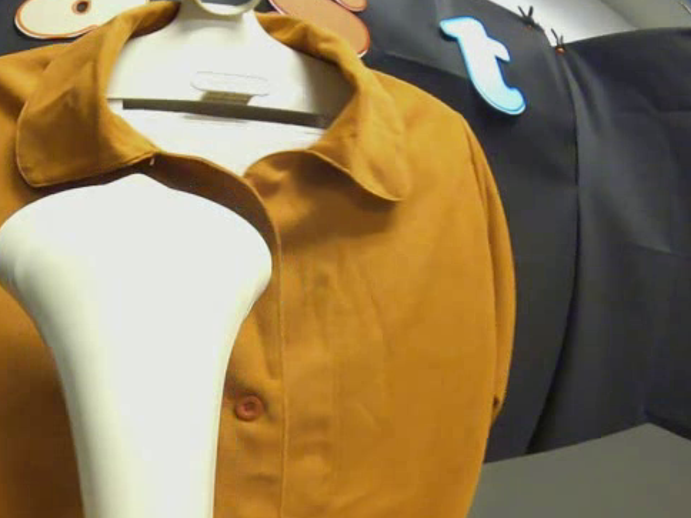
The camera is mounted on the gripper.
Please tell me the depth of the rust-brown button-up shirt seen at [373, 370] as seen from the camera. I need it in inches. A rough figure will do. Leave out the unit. 10
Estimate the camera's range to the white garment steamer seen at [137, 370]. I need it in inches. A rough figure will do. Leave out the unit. 4
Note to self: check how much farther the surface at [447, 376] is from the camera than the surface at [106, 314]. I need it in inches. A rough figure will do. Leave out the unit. 7
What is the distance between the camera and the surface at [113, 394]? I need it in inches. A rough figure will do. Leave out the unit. 4
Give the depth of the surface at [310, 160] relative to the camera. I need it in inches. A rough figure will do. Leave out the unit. 10
